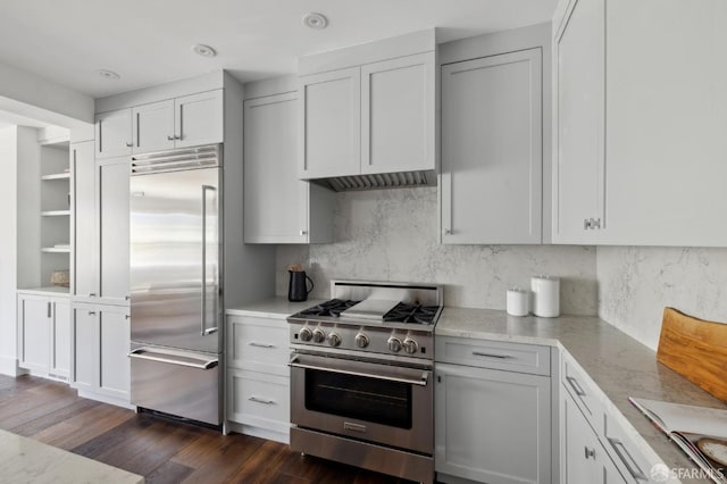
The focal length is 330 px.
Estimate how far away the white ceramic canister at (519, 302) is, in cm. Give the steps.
Edge pixels: (518, 288), (518, 316)
Actual size ≈ 17.7 cm
Size in pixels = 316 − 288 = 28 px
Distance from the camera = focal length × actual size ÷ size in pixels = 330 × 17.7 ÷ 28 = 208.6 cm
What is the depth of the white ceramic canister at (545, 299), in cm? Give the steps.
Edge pixels: (545, 276), (545, 318)
Actual size ≈ 25.9 cm
Size in pixels = 318 − 276 = 42 px
Distance from the camera = focal length × actual size ÷ size in pixels = 330 × 25.9 ÷ 42 = 203.5 cm
